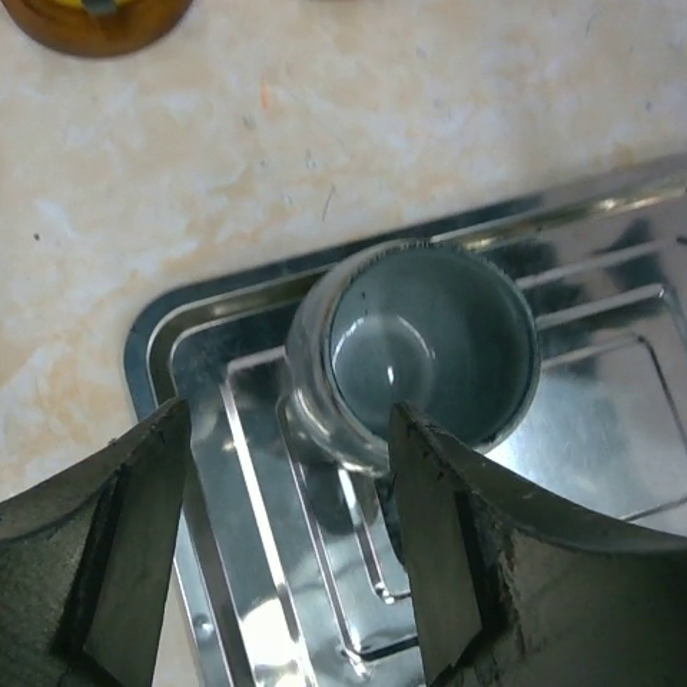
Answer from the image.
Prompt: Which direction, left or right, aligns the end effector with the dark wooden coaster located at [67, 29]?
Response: Hmm, left.

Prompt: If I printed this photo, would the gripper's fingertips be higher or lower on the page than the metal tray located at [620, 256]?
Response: In the photo, the gripper's fingertips appear lower than the metal tray located at [620, 256].

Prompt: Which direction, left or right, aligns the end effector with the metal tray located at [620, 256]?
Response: Hmm, right.

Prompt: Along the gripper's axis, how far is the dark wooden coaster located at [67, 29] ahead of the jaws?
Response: That'd be 22.5 centimetres.

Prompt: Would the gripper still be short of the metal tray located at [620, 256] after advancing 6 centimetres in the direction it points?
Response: Yes.

